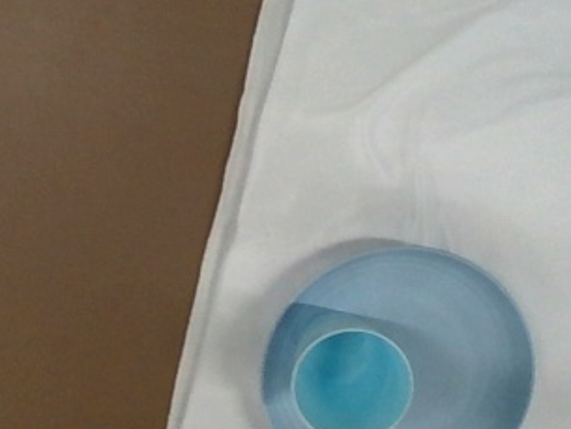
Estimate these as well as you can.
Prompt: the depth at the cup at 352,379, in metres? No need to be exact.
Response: roughly 0.55 metres

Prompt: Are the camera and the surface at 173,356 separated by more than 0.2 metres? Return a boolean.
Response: true

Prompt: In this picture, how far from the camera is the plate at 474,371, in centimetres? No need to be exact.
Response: roughly 56 centimetres

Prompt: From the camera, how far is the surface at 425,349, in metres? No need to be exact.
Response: roughly 0.56 metres

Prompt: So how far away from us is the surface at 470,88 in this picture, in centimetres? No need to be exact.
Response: roughly 54 centimetres

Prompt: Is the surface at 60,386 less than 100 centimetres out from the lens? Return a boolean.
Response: true

